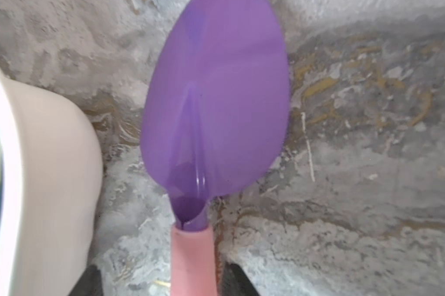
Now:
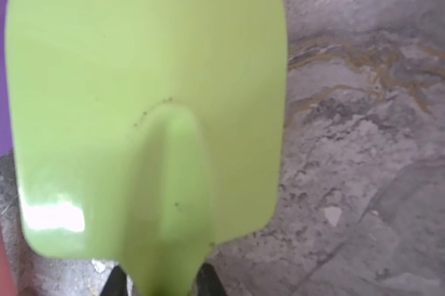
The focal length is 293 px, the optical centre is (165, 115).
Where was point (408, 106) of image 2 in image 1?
out of view
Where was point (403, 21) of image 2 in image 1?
out of view
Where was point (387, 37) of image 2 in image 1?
out of view
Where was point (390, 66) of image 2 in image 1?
out of view
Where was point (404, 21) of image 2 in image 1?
out of view
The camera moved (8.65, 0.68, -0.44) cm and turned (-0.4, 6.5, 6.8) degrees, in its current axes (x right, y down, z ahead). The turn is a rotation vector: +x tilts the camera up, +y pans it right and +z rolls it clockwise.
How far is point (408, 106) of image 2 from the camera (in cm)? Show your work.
In image 1: out of view, so can't triangulate
Estimated depth ≈ 9.3 cm
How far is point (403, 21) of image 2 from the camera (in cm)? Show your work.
In image 1: out of view, so can't triangulate
Estimated depth ≈ 9.3 cm
